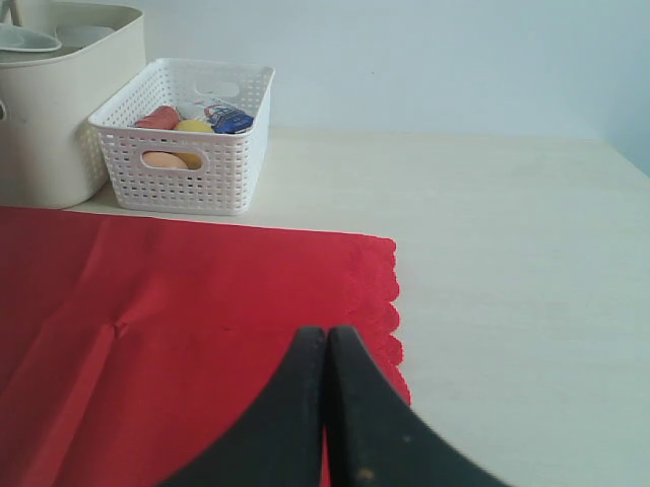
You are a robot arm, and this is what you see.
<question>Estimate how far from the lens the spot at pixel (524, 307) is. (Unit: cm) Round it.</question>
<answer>40 centimetres</answer>
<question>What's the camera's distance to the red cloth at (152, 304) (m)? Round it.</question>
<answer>0.37 metres</answer>
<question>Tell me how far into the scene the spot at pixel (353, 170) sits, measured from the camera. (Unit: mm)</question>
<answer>580 millimetres</answer>
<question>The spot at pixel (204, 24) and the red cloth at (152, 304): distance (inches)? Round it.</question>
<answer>15 inches</answer>
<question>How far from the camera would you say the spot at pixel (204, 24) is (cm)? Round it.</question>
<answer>60 centimetres</answer>
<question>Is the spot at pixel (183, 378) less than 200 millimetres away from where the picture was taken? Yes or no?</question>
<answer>No</answer>
